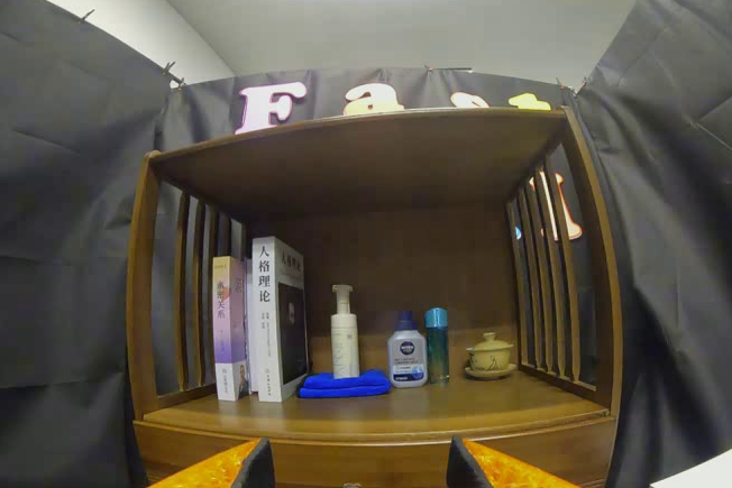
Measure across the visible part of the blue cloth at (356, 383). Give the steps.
Physical size ~ 13.1 cm
Opposite edges: (300, 387), (388, 381)
Size in pixels = sqrt((388 - 300)**2 + (387 - 381)**2) = 88 px
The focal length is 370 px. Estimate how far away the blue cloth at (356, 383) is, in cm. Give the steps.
Depth = focal length * physical size / size in pixels = 370 * 13.1 / 88 = 55.1 cm
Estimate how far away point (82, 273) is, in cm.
77.8
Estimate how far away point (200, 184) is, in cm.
51.5
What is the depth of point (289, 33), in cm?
195.8
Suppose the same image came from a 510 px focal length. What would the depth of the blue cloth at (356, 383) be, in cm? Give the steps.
Depth = focal length * physical size / size in pixels = 510 * 13.1 / 88 = 75.9 cm
